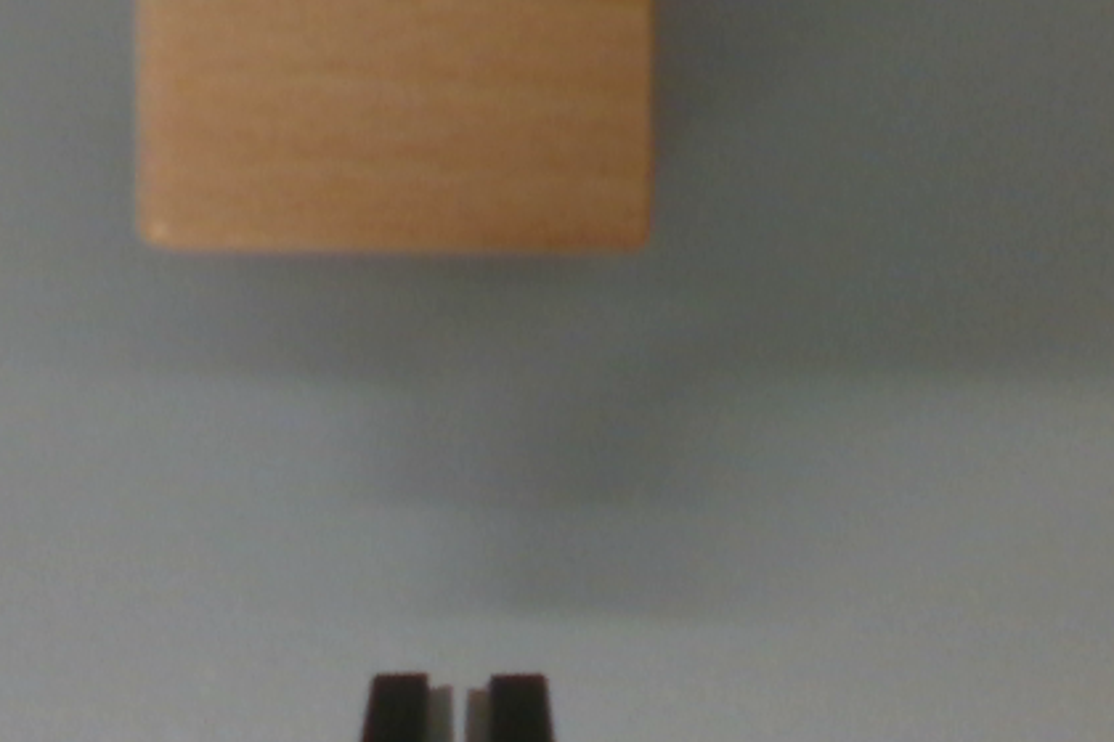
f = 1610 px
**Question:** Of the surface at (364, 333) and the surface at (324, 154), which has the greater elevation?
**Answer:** the surface at (324, 154)

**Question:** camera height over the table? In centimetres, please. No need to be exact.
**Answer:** 18 centimeters

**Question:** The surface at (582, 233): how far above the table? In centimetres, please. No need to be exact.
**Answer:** 4 centimeters

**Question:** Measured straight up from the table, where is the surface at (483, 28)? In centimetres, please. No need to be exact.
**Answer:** 4 centimeters

